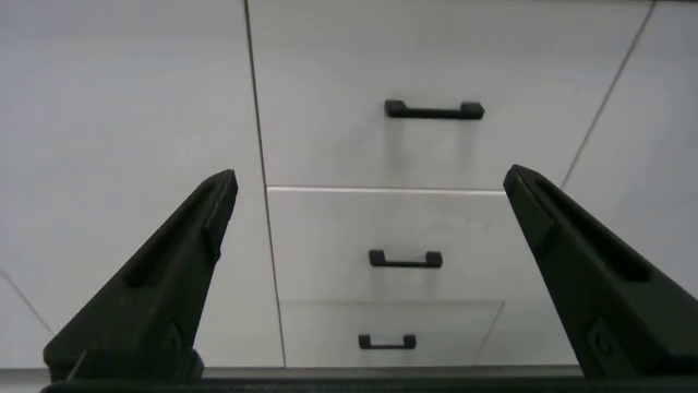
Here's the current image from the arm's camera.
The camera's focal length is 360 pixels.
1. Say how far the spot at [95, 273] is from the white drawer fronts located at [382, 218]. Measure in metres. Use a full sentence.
Measured point to point, the spot at [95, 273] and the white drawer fronts located at [382, 218] are 0.406 metres apart.
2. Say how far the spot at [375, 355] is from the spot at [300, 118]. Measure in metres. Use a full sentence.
Measured point to point, the spot at [375, 355] and the spot at [300, 118] are 0.482 metres apart.
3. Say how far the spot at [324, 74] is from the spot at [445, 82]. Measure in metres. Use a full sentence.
Measured point to point, the spot at [324, 74] and the spot at [445, 82] are 0.124 metres apart.
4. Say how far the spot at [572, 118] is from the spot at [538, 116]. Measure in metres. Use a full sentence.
Measured point to point, the spot at [572, 118] and the spot at [538, 116] are 0.041 metres apart.
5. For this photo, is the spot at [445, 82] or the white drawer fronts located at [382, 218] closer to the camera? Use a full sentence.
Between the spot at [445, 82] and the white drawer fronts located at [382, 218], the one closer to the camera is the spot at [445, 82].
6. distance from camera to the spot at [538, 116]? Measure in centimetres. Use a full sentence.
From the viewpoint of this photo, the spot at [538, 116] is 39.3 centimetres away.
